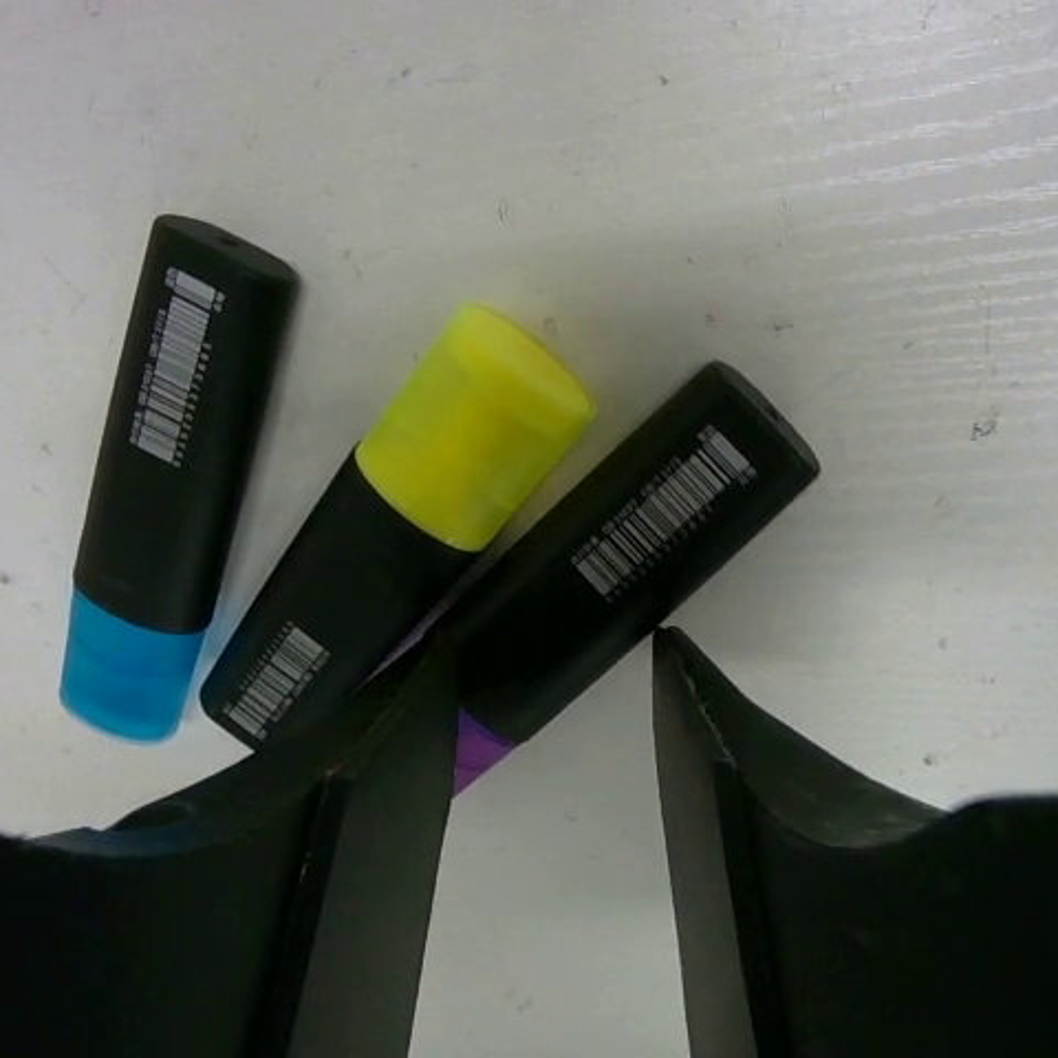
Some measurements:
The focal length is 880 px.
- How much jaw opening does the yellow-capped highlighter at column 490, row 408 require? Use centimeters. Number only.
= 2.6
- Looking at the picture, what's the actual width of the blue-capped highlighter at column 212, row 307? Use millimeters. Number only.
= 25
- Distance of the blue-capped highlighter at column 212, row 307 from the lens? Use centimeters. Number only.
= 13.4
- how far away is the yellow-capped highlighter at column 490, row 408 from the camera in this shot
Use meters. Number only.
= 0.130
